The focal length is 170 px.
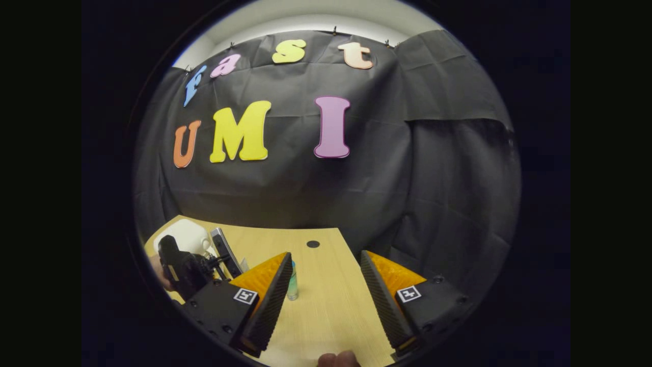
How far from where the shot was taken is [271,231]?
0.699m

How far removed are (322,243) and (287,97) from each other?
77.2 cm

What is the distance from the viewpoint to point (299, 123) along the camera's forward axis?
658mm

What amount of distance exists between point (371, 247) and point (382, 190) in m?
0.385

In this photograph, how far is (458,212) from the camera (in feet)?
1.894

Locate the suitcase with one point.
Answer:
[186,237]

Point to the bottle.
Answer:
(292,287)

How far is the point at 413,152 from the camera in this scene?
82.0 cm

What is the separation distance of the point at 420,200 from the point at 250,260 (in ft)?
2.876

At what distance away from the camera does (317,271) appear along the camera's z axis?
0.445 meters

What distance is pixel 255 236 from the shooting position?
0.631 m

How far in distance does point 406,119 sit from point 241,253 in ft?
3.656

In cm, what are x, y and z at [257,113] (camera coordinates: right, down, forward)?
(-32.7, -39.2, 64.1)

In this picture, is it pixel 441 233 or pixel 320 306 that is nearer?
pixel 320 306

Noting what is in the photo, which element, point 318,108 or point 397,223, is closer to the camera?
point 318,108

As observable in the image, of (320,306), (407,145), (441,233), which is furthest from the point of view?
(407,145)

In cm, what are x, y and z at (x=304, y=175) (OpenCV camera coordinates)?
(-9.8, -5.6, 70.5)

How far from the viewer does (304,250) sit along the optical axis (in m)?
0.564

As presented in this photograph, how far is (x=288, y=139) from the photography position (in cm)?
66.5
